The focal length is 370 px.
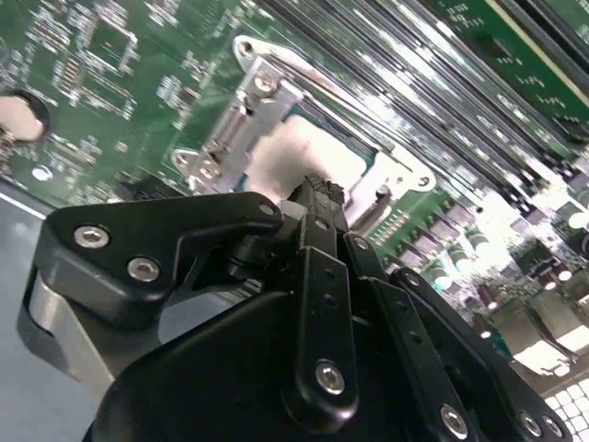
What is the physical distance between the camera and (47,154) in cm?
16.7

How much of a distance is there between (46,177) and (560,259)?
254 mm

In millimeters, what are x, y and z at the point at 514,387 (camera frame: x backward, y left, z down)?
(-87, -54, 41)

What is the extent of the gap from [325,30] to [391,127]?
0.150 feet

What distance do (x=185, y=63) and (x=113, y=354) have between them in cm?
11.7

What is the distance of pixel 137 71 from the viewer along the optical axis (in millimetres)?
146

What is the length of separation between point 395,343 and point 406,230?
10.6 cm

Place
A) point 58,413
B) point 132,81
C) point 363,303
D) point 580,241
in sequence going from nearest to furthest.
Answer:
point 363,303 → point 132,81 → point 580,241 → point 58,413

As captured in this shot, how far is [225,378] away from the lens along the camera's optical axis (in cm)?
6.1

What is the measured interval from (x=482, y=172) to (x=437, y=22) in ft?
0.22

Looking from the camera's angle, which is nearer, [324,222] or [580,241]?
[324,222]

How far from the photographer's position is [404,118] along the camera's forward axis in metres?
0.15

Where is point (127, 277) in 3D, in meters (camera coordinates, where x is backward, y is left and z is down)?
(-0.066, 0.030, 0.011)

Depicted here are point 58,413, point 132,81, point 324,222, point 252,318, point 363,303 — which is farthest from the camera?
point 58,413

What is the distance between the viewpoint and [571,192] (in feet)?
0.54

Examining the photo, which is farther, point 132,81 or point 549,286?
point 549,286

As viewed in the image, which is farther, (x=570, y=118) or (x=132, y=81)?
(x=132, y=81)

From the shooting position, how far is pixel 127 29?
138 mm

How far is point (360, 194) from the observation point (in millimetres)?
162

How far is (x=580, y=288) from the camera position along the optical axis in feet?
0.59

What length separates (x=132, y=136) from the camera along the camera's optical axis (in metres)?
0.16

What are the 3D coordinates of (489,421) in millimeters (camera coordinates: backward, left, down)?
(-82, -45, 46)

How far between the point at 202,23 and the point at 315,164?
2.72 inches
